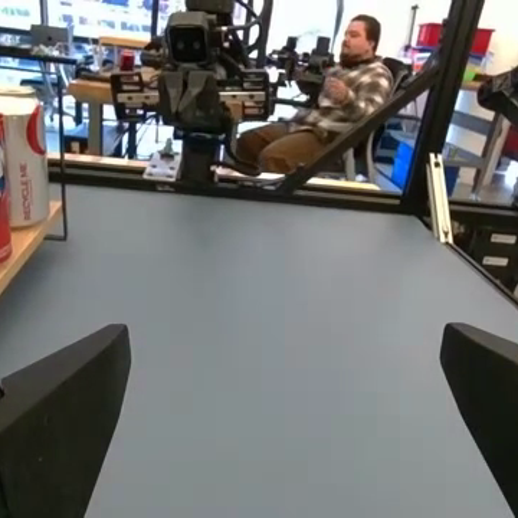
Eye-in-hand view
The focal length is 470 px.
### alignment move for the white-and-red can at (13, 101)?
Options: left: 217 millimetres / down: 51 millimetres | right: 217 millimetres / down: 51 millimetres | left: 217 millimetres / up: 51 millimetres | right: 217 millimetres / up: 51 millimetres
left: 217 millimetres / up: 51 millimetres

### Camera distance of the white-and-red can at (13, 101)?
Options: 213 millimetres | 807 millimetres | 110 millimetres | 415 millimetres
415 millimetres

